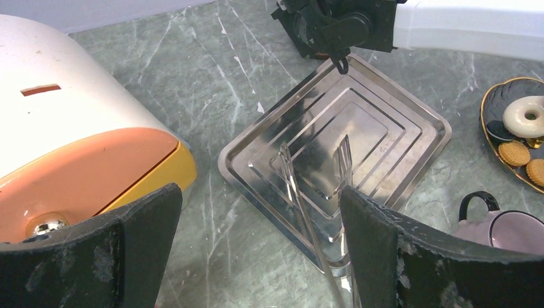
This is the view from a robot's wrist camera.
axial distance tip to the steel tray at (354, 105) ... 30.6 cm
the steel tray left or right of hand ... right
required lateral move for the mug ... right
